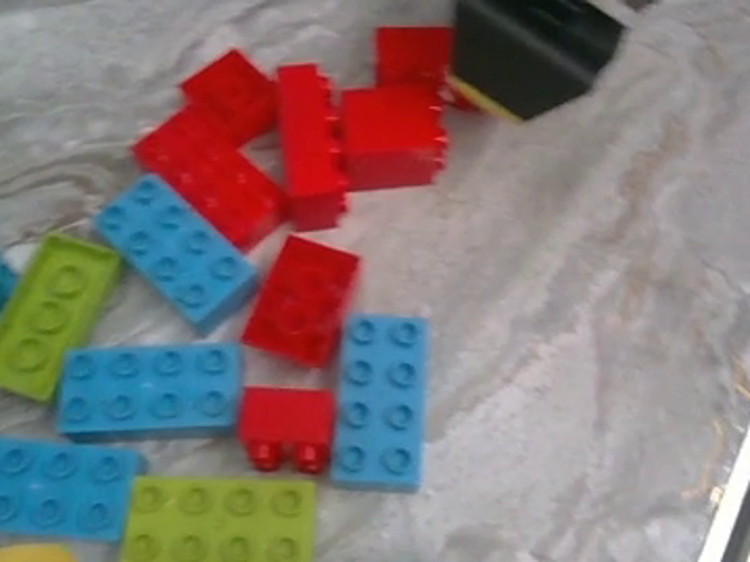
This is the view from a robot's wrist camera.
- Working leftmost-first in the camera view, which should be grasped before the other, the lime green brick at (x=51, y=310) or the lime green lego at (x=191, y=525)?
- The lime green brick.
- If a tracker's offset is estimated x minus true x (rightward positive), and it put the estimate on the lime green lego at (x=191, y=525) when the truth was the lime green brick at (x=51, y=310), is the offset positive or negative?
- Positive.
